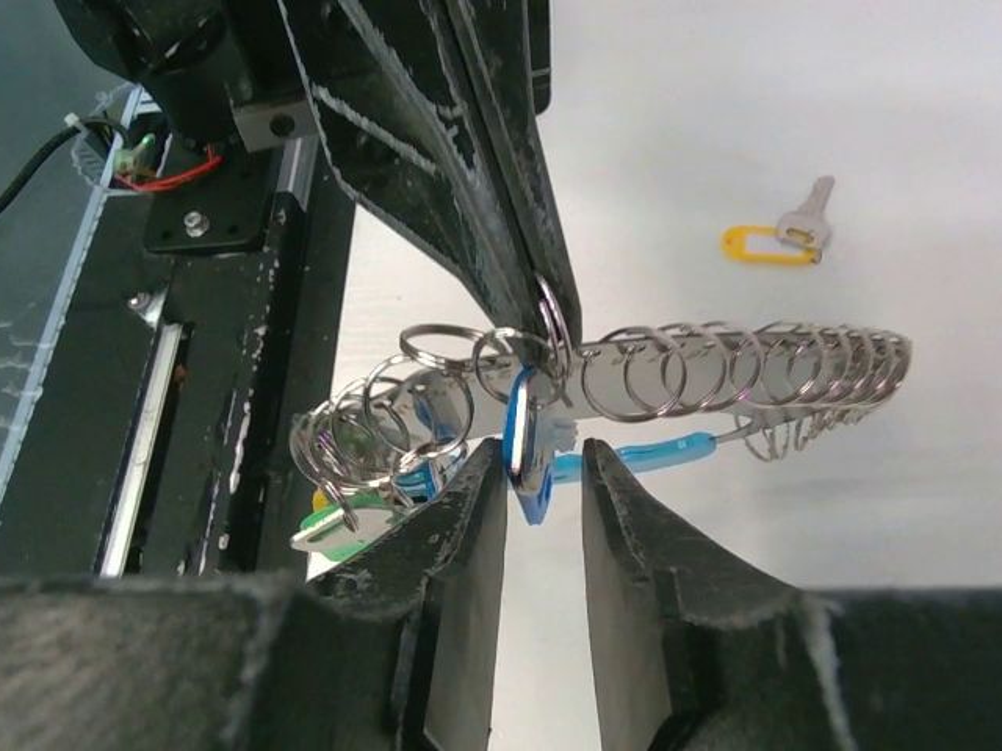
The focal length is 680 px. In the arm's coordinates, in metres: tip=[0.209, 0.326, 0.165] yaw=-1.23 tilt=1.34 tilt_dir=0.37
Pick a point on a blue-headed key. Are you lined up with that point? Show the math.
Blue-headed key: pixel (522, 446)
Going straight down, the gripper lands at: (542, 453)
Offset right in the image ≈ -0.002 m
Offset up in the image ≈ -0.005 m
Image right, in the arm's axes = (cos(yaw), sin(yaw)) = (cos(-1.23), sin(-1.23)) = (0.334, -0.942)
Image up, in the arm's axes = (-sin(yaw), cos(yaw)) = (0.942, 0.334)
Move = offset right * image right + offset up * image up = -0.002 * (0.334, -0.942) + (-0.005) * (0.942, 0.334) = (-0.005, 0.000) m
Goal = tip + move = (0.209, 0.326) + (-0.005, 0.000) = (0.204, 0.326) m
Length of the move = sqrt((-0.005)^2 + 0.000^2) = 0.005 m
Lined up (within 0.02 m)? 0.005 < 0.02, so yes
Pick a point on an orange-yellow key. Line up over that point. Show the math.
Orange-yellow key: pixel (772, 237)
Going straight down, the gripper lands at: (542, 453)
Offset right in the image ≈ 0.103 m
Offset up in the image ≈ 0.171 m
Image right, in the arm's axes = (cos(yaw), sin(yaw)) = (cos(-1.23), sin(-1.23)) = (0.334, -0.942)
Image up, in the arm's axes = (-sin(yaw), cos(yaw)) = (0.942, 0.334)
Move = offset right * image right + offset up * image up = 0.103 * (0.334, -0.942) + 0.171 * (0.942, 0.334) = (0.195, -0.040) m
Goal = tip + move = (0.209, 0.326) + (0.195, -0.040) = (0.404, 0.286) m
Length of the move = sqrt(0.195^2 + (-0.040)^2) = 0.199 m
Lined up already (within 0.02 m)? 0.199 >= 0.02, so no
